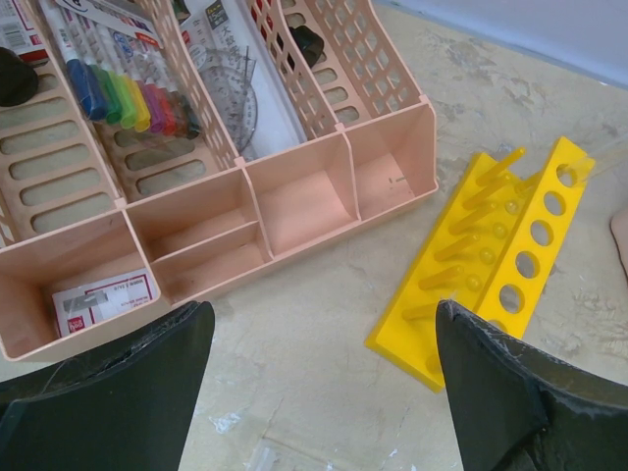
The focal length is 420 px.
distant one of the spot at (538, 434), the spot at (501, 251): The spot at (501, 251).
viewer distance to the spot at (284, 189): 36 centimeters.
camera-nearest of the spot at (148, 115) and the spot at (239, 64): The spot at (148, 115).
the spot at (408, 320) range from camera: 36 centimeters.
lens-to-spot at (220, 155) distance: 35 centimeters.
